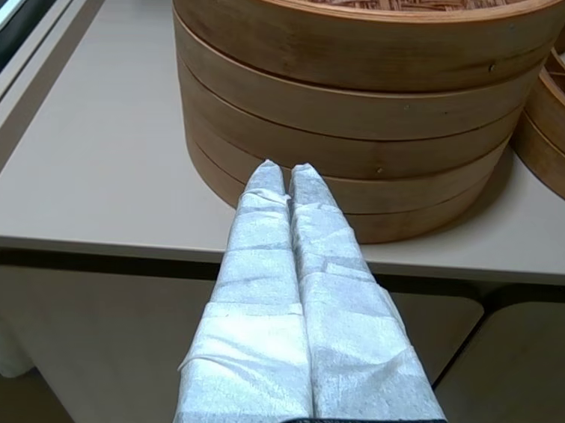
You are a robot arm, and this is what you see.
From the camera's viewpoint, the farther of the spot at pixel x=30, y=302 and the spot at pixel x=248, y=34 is the spot at pixel x=30, y=302.
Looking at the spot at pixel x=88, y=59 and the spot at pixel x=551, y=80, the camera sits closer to the spot at pixel x=551, y=80.
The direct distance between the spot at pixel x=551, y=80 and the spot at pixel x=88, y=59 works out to 40 cm.
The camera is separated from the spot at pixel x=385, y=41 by 24 cm.
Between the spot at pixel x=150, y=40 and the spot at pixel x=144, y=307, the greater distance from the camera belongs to the spot at pixel x=150, y=40.
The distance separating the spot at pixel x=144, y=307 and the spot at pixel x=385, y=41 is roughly 27 cm.
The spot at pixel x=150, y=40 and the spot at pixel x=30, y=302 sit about 27 cm from each other.
